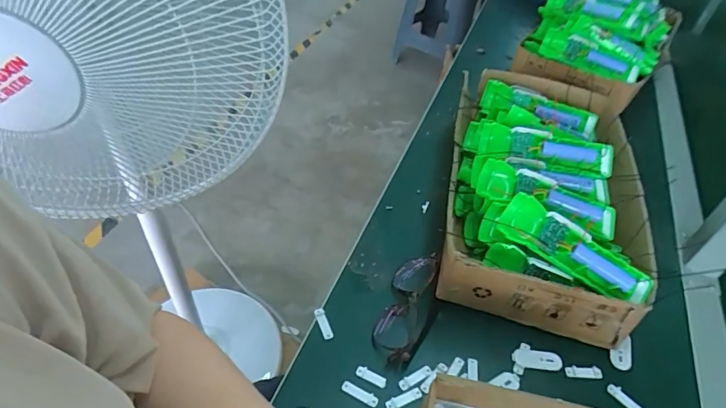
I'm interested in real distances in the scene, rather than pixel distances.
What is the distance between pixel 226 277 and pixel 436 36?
5.218 ft

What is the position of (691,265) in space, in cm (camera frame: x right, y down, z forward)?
(40.6, 7.6, 57.1)

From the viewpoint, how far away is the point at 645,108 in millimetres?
759

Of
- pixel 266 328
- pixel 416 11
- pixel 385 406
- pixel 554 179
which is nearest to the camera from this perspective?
pixel 385 406

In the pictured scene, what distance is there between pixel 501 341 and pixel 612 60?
0.528 metres

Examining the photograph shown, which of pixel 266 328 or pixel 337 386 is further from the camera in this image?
pixel 266 328

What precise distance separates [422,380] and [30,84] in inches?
16.44

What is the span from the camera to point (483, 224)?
0.519 metres

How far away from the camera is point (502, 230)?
474 millimetres

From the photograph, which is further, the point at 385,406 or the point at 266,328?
the point at 266,328

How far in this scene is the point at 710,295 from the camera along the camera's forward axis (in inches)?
22.46

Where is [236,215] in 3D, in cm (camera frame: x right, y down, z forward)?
(-42.8, 3.8, 158.0)

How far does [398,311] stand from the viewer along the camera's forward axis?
20.17 inches

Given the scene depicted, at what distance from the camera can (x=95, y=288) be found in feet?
0.923

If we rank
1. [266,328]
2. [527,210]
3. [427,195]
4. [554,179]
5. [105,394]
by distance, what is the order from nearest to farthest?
1. [105,394]
2. [527,210]
3. [554,179]
4. [427,195]
5. [266,328]

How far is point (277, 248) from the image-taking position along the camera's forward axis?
1.478 meters

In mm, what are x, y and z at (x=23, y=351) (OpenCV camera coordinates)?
(-153, 66, 211)

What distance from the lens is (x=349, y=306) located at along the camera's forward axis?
516mm

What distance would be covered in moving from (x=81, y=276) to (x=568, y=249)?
42.1cm

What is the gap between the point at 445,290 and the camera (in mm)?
507

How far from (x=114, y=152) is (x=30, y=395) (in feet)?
1.225

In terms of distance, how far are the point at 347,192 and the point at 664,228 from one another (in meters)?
1.135

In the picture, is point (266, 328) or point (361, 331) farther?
point (266, 328)
